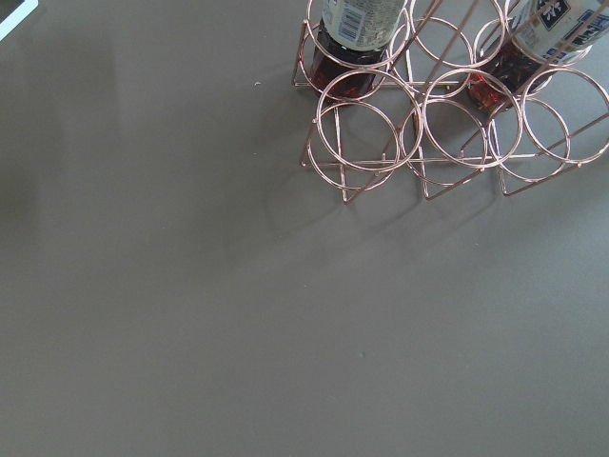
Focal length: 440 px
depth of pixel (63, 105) 43.6 centimetres
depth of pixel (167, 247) 42.6 centimetres
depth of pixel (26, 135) 42.7 centimetres
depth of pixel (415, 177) 47.1 centimetres
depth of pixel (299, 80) 47.2 centimetres
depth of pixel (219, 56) 46.5 centimetres
